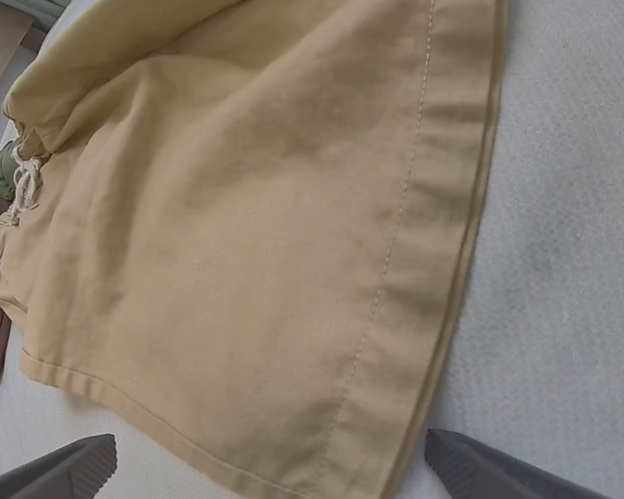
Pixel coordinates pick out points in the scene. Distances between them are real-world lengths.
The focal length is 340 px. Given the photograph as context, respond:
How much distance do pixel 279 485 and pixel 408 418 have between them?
0.151 ft

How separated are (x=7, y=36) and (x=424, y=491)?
148.9cm

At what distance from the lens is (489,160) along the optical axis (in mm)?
86

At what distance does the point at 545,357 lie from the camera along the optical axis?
2.66 inches

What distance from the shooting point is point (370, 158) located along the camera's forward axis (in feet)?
0.342

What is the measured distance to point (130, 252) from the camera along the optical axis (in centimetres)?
16.1

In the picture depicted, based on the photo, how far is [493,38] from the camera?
86mm

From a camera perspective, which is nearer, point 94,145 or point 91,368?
point 91,368

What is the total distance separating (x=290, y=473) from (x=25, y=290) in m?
0.283

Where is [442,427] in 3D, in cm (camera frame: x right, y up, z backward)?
(3.3, -4.3, -7.5)

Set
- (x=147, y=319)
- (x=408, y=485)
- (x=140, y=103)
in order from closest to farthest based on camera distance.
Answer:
(x=408, y=485), (x=147, y=319), (x=140, y=103)

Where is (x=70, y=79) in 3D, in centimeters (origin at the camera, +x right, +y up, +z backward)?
(-17.4, 13.0, -19.7)

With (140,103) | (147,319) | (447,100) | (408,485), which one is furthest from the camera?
(140,103)

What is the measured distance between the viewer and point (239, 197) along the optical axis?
128 millimetres

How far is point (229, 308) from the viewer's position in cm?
11.7

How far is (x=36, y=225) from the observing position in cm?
25.3

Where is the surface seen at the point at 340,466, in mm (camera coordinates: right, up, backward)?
(9, -59, -83)

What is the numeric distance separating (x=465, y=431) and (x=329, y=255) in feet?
0.200

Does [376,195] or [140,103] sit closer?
[376,195]

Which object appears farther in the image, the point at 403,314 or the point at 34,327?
the point at 34,327

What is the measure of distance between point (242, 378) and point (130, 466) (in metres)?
0.084

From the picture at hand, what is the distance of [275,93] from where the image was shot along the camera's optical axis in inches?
4.72

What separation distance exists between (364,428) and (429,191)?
0.066m
